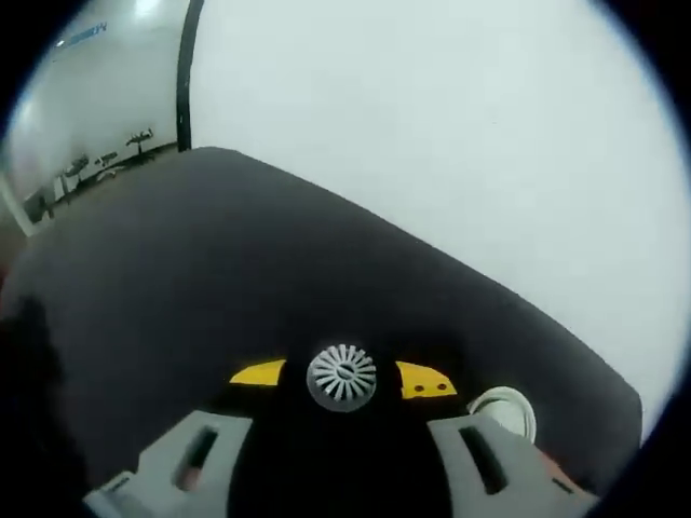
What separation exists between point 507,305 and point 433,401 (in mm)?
185

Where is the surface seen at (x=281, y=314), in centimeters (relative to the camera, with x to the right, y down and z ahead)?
(-4.5, 4.0, 15.2)

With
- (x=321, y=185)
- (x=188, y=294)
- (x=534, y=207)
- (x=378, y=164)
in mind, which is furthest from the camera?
(x=321, y=185)

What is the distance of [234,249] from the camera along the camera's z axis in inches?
7.62

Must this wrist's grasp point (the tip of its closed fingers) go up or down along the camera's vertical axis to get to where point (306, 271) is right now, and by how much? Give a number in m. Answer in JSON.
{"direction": "up", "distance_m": 0.044}

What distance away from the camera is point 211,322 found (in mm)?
135

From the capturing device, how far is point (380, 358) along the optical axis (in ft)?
0.429

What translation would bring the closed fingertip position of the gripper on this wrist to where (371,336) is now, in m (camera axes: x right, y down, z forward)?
(0.008, -0.001, 0.023)

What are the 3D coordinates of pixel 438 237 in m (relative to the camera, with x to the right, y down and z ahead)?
(0.114, -0.025, 0.258)

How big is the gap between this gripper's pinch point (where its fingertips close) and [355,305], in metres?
0.046

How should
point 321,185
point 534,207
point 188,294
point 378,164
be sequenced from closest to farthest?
point 188,294 → point 534,207 → point 378,164 → point 321,185

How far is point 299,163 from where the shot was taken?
335mm

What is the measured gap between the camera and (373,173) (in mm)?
270

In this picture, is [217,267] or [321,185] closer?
[217,267]

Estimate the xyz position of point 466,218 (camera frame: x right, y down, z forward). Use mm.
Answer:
(136, -45, 225)

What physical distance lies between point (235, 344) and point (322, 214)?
0.180 meters

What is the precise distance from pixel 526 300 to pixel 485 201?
12.9 centimetres

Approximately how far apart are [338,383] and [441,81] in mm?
274

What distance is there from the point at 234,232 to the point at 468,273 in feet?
0.828

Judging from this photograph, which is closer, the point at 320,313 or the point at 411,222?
the point at 320,313

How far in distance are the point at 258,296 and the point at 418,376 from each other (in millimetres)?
123

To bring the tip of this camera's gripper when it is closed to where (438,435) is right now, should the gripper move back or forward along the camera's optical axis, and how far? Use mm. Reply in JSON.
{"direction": "back", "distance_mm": 77}

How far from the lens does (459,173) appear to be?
0.680 feet

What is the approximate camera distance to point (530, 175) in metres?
0.159

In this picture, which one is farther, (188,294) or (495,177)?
(495,177)

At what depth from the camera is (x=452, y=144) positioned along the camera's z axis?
196 mm

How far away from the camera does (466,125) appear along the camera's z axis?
6.94 inches
